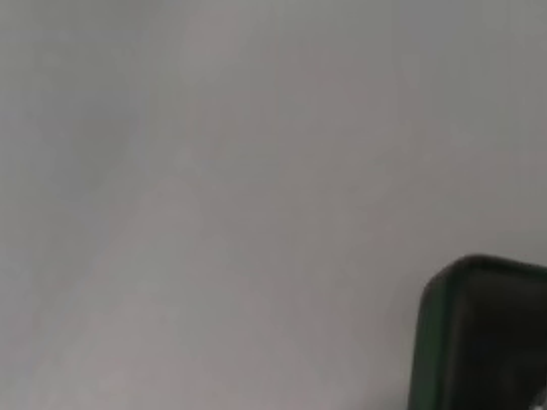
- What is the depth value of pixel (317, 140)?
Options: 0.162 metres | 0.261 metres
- 0.261 metres
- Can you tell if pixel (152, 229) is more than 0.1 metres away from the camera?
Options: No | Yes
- Yes
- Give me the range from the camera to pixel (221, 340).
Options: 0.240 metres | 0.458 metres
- 0.240 metres
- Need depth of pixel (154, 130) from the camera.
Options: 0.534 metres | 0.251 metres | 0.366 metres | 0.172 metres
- 0.251 metres
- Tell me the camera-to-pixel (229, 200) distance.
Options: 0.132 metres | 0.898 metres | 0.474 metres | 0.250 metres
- 0.250 metres
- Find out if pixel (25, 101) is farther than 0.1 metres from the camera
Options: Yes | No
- Yes
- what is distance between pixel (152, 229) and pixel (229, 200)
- 0.017 metres
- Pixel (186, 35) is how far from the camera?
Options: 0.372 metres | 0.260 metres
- 0.260 metres
